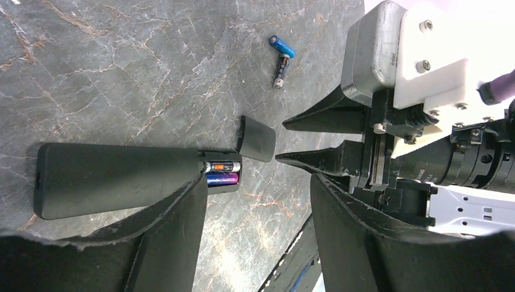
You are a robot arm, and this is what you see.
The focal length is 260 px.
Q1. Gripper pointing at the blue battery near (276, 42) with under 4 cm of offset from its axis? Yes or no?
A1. Yes.

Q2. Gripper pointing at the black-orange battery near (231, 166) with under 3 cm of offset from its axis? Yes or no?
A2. No.

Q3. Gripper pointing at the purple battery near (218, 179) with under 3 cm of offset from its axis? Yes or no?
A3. No.

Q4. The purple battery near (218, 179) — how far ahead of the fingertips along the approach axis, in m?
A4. About 0.04 m along the axis.

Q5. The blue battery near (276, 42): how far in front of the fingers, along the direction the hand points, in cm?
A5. I'd say 19 cm.

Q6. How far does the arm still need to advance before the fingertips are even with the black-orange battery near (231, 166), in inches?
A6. Looks like 2 in.

